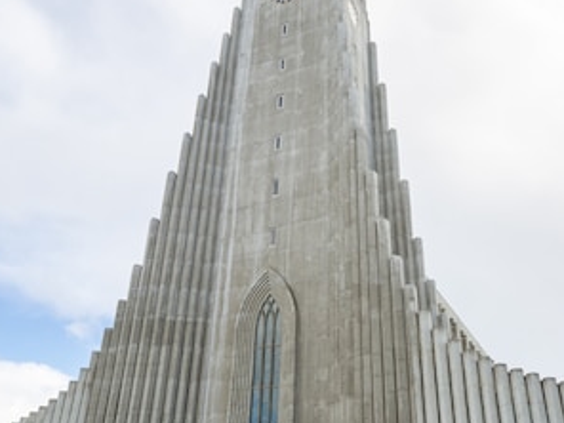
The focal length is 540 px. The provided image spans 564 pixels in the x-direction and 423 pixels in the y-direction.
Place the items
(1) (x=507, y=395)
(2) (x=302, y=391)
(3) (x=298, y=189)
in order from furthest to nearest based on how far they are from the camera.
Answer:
(3) (x=298, y=189)
(2) (x=302, y=391)
(1) (x=507, y=395)

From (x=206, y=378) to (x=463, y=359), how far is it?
12.9 m

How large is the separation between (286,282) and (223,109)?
13457 millimetres

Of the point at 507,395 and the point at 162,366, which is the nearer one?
the point at 507,395

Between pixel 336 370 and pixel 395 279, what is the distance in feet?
16.0

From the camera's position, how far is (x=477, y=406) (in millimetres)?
20635

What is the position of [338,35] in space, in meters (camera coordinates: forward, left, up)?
(33.38, -3.60, 11.05)

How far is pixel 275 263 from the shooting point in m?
28.7

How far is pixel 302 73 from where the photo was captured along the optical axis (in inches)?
1341

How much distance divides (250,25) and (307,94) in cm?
918

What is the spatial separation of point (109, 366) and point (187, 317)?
434 cm

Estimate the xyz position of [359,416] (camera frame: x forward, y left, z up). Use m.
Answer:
(23.04, -3.33, -8.57)

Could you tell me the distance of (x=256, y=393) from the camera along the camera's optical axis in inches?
1048

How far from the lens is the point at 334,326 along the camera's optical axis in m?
25.6

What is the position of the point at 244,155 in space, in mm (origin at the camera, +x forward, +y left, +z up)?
(33208, 2125, 3471)

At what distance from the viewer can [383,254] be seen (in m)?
25.1

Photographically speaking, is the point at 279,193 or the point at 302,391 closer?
the point at 302,391

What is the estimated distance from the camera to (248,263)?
97.0 ft

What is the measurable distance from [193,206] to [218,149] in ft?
14.4

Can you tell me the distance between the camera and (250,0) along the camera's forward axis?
1576 inches

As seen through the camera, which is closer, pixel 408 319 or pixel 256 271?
pixel 408 319

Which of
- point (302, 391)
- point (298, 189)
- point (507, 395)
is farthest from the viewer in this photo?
point (298, 189)

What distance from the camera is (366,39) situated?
41.5 metres
